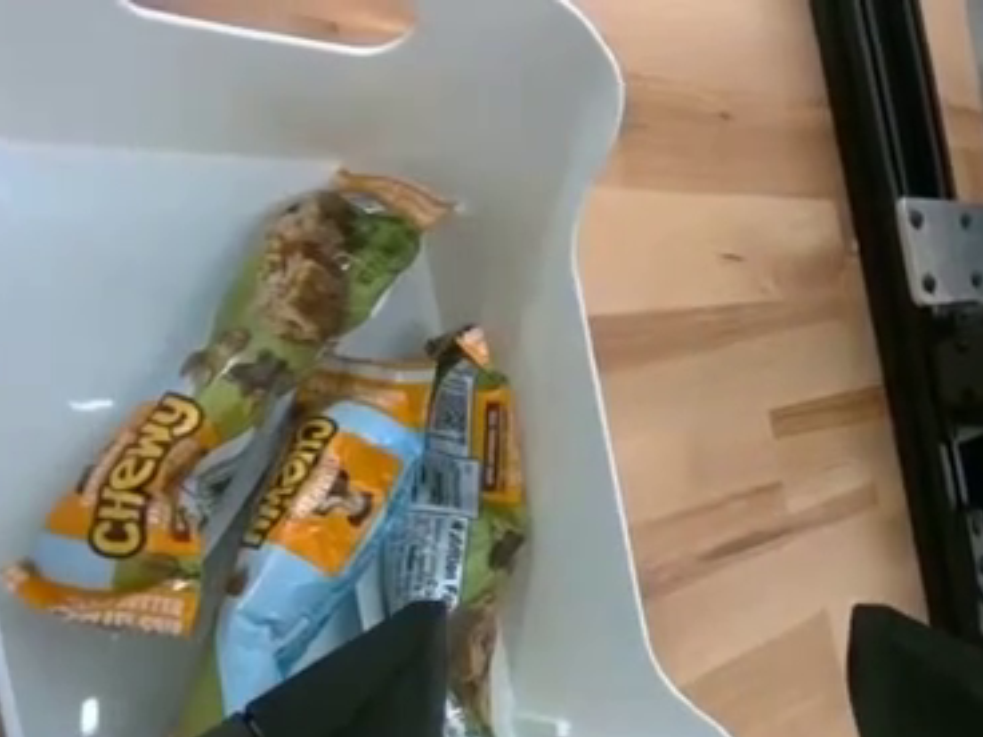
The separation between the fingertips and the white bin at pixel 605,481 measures 0.11 m.
